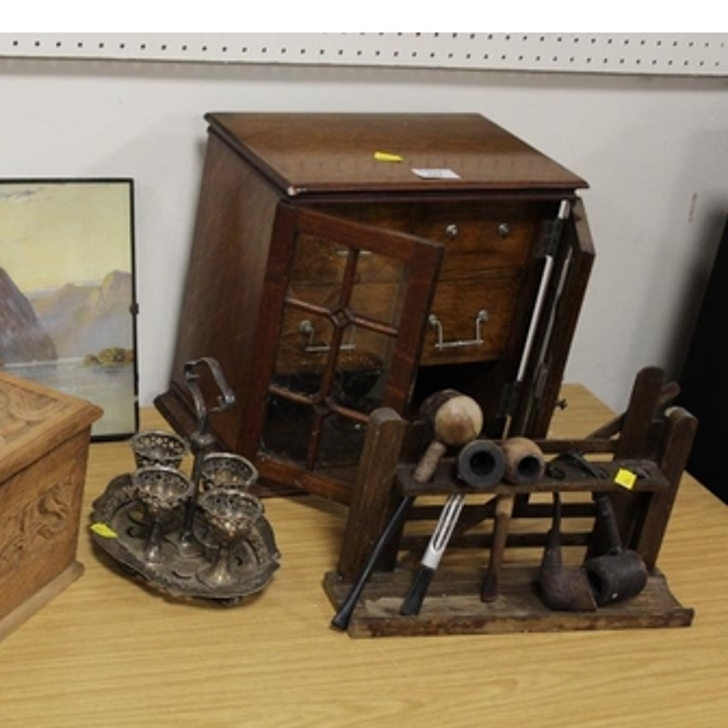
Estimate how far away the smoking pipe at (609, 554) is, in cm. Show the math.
Opposite edges: (572, 453), (627, 601)
Physical size ~ 22.6 cm
Size in pixels = sqrt((627 - 572)**2 + (601 - 453)**2) = 158 px
Focal length ~ 1520 px
Distance from the camera = focal length * physical size / size in pixels = 1520 * 22.6 / 158 = 217.4 cm
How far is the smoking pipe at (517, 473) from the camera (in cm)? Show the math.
Opposite edges: (517, 437), (492, 601)
Physical size ~ 22.9 cm
Size in pixels = sqrt((517 - 492)**2 + (601 - 437)**2) = 166 px
Distance from the camera = focal length * physical size / size in pixels = 1520 * 22.9 / 166 = 209.7 cm
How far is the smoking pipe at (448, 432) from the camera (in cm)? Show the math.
Opposite edges: (444, 390), (427, 483)
Physical size ~ 12.9 cm
Size in pixels = sqrt((444 - 427)**2 + (483 - 390)**2) = 95 px
Distance from the camera = focal length * physical size / size in pixels = 1520 * 12.9 / 95 = 206.4 cm
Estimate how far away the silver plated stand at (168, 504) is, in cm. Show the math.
Opposite edges: (200, 357), (198, 602)
Physical size ~ 34.7 cm
Size in pixels = sqrt((200 - 198)**2 + (602 - 357)**2) = 245 px
Distance from the camera = focal length * physical size / size in pixels = 1520 * 34.7 / 245 = 215.3 cm
